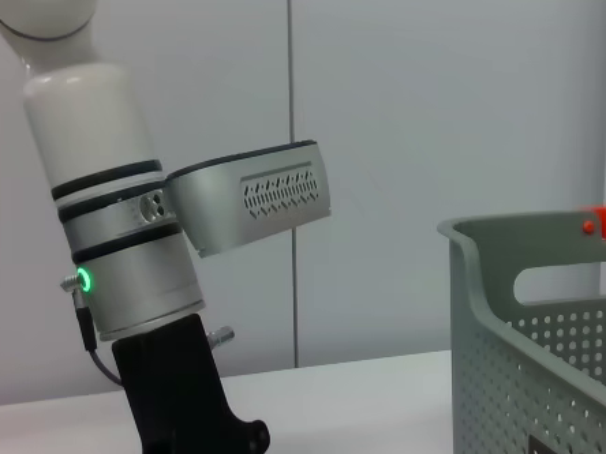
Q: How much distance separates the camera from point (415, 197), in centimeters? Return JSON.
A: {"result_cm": 85.6}
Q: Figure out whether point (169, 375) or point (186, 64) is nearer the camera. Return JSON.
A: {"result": "point (169, 375)"}
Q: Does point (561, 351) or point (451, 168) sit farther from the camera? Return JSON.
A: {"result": "point (451, 168)"}
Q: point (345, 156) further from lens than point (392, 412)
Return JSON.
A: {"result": true}
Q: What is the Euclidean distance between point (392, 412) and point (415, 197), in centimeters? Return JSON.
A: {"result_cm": 24.5}
